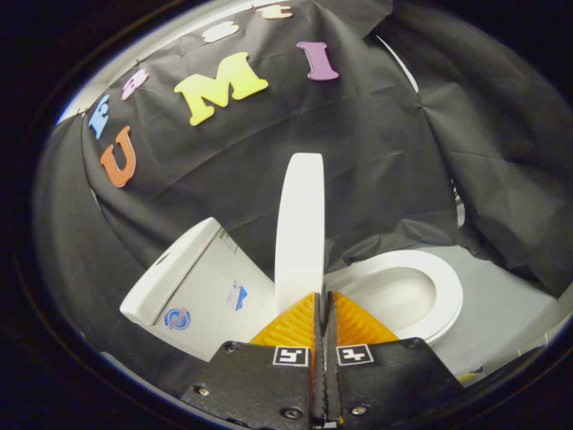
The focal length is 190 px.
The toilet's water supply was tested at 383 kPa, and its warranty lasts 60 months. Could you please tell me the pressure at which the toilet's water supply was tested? The toilet's water supply was tested at 383 kPa.
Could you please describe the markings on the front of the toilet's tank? There is a round blue sticker and another blue marking on the white front of the tank.
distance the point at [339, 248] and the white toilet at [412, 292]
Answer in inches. 29.3
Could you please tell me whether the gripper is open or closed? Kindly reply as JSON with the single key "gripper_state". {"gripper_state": "closed"}
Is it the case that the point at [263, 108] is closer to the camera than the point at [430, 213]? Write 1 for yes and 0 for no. 1
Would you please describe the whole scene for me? A white toilet stands in front of a wall covered with black sheeting, seen through a wide, round lens. Colourful letters are fixed to the sheeting, including a yellow M and a purple I. Part of a robot gripper with orange and black parts shows at the bottom.
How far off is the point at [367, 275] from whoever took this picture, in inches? 18.9
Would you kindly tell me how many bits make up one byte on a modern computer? One byte is made up of eight bits.
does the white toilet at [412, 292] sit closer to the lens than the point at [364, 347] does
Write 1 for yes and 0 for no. 0
